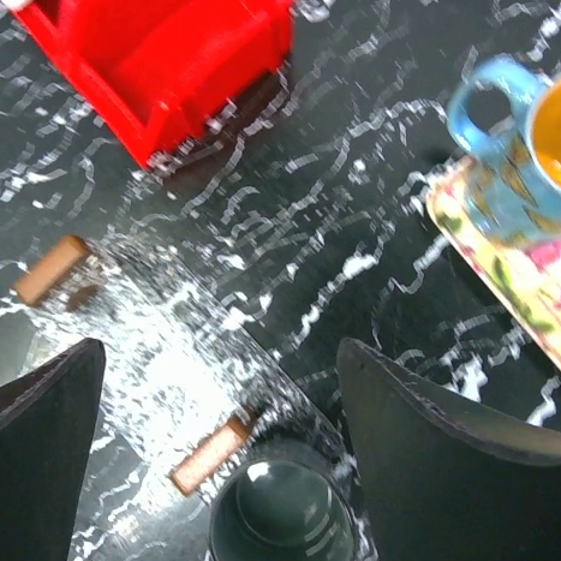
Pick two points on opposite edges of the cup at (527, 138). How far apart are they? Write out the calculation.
Actual size ≈ 11.7 cm
Edge pixels: (527, 70), (527, 245)
Apparent size = 245 - 70 = 175 px
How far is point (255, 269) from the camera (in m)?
0.397
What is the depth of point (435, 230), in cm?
38.1
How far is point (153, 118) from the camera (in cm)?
35.4
